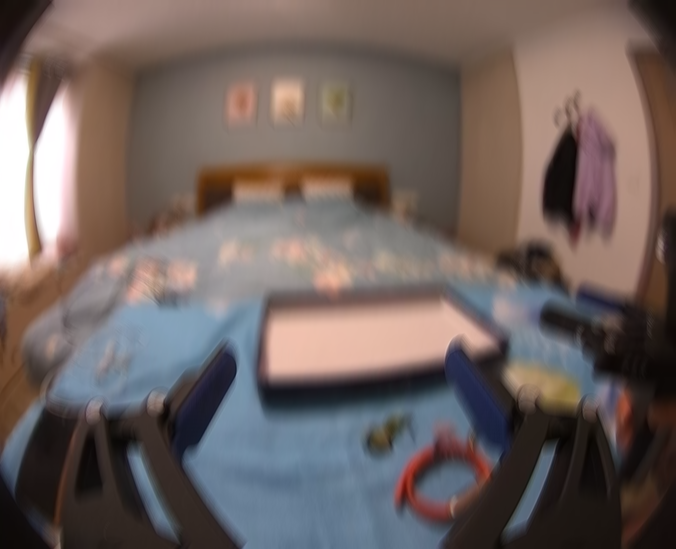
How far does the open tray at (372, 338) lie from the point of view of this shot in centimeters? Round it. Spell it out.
Thirty-three centimetres
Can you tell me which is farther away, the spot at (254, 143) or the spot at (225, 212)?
The spot at (254, 143)
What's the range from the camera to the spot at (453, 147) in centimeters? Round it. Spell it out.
Two hundred thirty-seven centimetres
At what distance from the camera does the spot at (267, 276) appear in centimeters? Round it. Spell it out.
Sixty-four centimetres
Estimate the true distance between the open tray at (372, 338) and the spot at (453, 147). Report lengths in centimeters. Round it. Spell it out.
Two hundred seventy-four centimetres
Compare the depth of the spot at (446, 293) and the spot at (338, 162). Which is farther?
The spot at (338, 162)
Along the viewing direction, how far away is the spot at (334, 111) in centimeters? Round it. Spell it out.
Two hundred eleven centimetres
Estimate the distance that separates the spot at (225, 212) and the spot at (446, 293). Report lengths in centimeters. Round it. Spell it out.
One hundred eighty-two centimetres
